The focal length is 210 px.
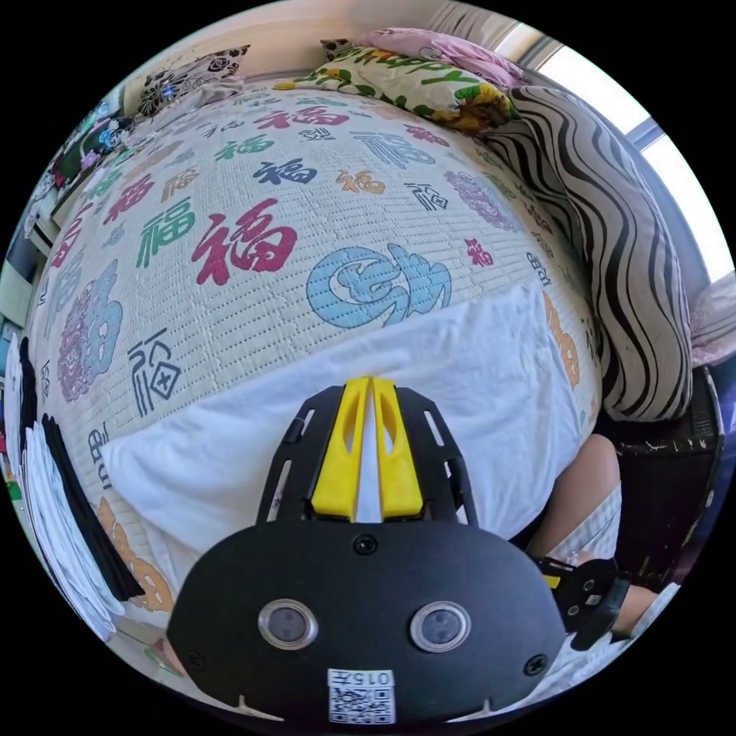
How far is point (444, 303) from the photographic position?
0.665 feet

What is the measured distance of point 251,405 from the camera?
0.149 meters

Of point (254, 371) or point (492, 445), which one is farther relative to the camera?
point (492, 445)

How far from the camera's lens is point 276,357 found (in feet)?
0.523

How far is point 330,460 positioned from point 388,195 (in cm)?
29.6

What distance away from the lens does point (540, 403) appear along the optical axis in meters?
0.217

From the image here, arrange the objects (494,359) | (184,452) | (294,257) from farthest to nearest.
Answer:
(494,359)
(294,257)
(184,452)

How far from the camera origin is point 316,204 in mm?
188

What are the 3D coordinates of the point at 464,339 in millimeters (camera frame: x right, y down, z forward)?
(93, -37, 200)

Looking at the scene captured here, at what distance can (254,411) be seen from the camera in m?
0.149

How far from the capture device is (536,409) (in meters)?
0.214

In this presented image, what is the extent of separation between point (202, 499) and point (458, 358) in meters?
0.261

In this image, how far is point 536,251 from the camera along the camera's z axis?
11.51 inches

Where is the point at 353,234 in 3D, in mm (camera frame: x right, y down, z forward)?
(-18, -144, 191)

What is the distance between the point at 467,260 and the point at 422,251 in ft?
0.211

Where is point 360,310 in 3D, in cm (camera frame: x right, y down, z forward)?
(-0.9, -5.7, 18.1)

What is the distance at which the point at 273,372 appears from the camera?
6.17 inches

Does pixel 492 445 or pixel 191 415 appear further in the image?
pixel 492 445

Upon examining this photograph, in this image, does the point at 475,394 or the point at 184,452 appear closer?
the point at 184,452

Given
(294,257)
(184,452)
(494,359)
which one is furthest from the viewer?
(494,359)

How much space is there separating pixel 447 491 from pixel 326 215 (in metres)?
0.254

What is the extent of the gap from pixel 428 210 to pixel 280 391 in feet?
0.917

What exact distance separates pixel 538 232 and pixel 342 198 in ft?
1.454
